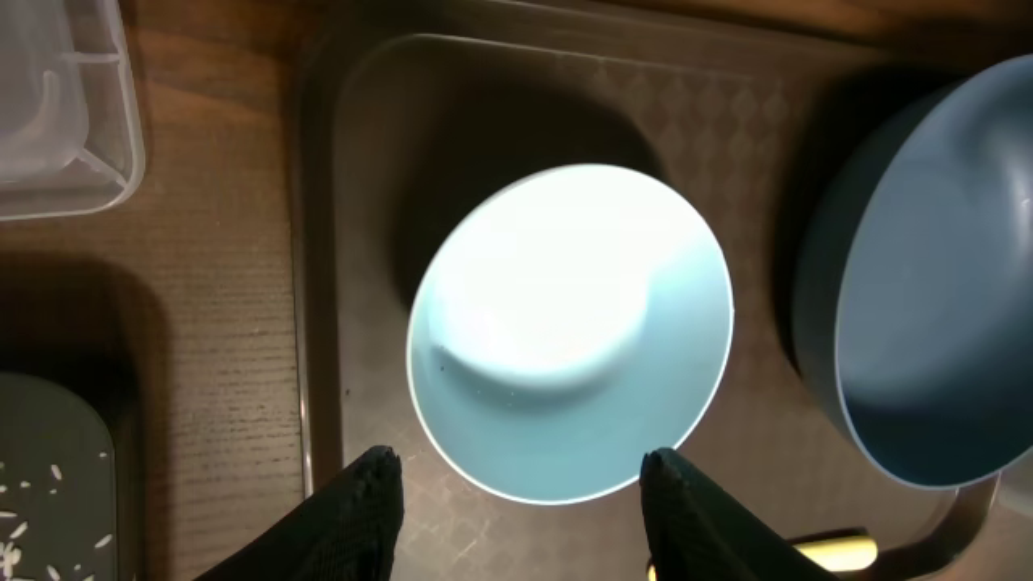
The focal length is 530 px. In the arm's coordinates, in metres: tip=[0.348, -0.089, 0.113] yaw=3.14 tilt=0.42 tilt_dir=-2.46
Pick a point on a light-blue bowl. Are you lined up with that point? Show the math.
Light-blue bowl: pixel (564, 330)
Spot straight below the gripper: (429, 335)
Error right in the picture ≈ 0.061 m
Error up in the picture ≈ -0.008 m
Picture right, in the arm's axes = (cos(yaw), sin(yaw)) = (cos(3.14), sin(3.14)) = (-1.000, 0.002)
Picture up, in the arm's axes = (-sin(yaw), cos(yaw)) = (-0.002, -1.000)
Move = error right * picture right + error up * picture up = 0.061 * (-1.000, 0.002) + (-0.008) * (-0.002, -1.000) = (-0.061, 0.008) m
New position = tip + move = (0.348, -0.089) + (-0.061, 0.008) = (0.287, -0.081) m
Distance to move = sqrt((-0.061)^2 + 0.008^2) = 0.062 m
Lined up (within 0.02 m)? 0.062 >= 0.02, so no
